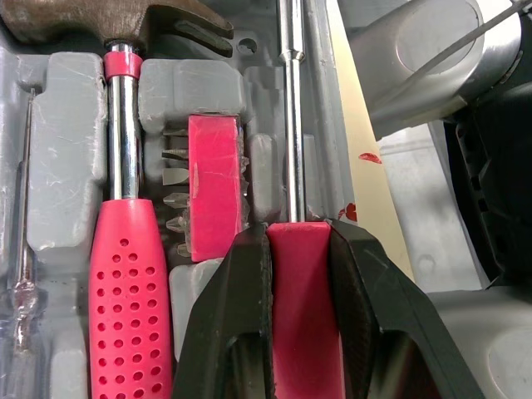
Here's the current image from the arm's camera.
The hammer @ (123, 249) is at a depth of 9 centimetres.
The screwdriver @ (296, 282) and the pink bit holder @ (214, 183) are 4 centimetres apart.
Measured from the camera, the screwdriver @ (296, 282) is 9 centimetres away.
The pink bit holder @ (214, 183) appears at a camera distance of 10 centimetres.
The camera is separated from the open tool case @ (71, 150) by 10 centimetres.
